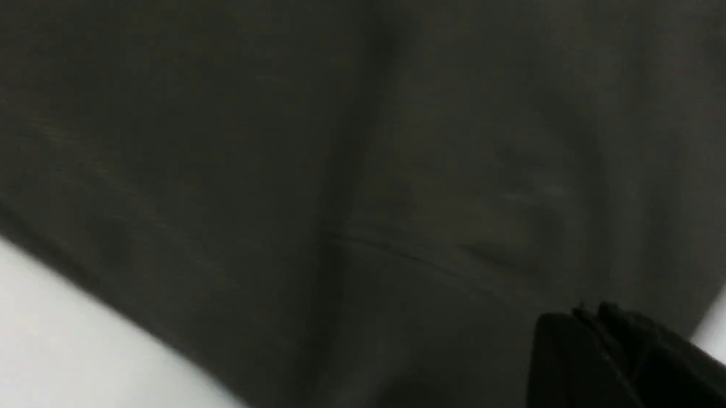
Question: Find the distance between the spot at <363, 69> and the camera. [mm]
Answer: 182 mm

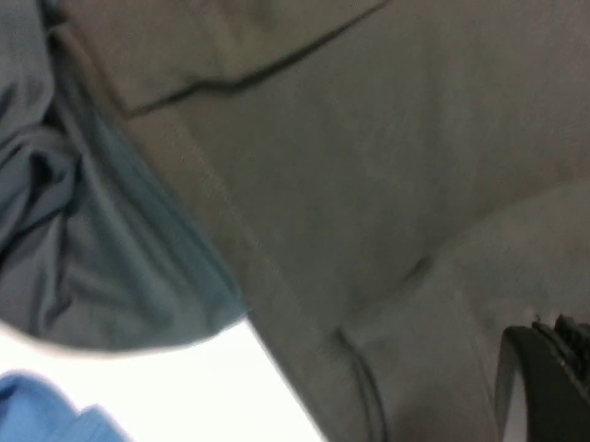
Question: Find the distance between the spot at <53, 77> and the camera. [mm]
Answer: 267 mm

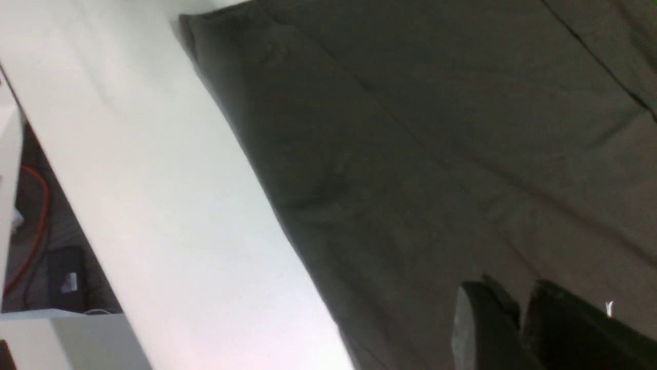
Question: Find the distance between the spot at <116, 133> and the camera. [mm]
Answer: 420 mm

